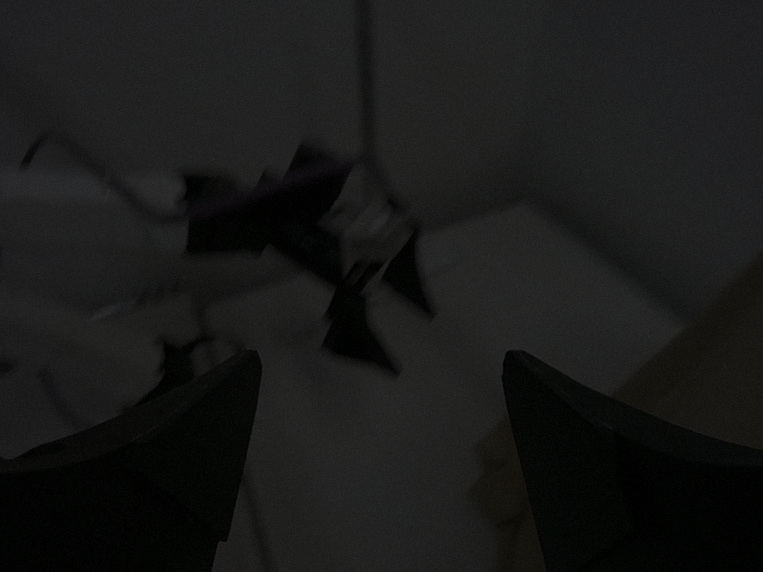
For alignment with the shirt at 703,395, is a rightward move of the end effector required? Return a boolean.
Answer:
true
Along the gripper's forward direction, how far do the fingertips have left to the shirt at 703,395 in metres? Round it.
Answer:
0.08
